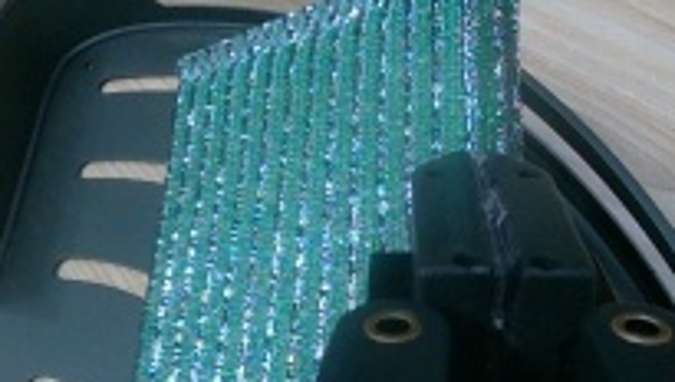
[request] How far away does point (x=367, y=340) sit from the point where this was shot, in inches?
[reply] Close to 3 inches.
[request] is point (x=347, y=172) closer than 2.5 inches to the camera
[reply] No
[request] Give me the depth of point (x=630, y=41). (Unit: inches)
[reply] That's 9 inches.
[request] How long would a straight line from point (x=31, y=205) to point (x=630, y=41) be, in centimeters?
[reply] Approximately 22 centimeters.
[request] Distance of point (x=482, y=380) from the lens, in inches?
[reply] About 3 inches from the camera.
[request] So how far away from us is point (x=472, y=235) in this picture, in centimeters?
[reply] Looks like 8 centimeters.
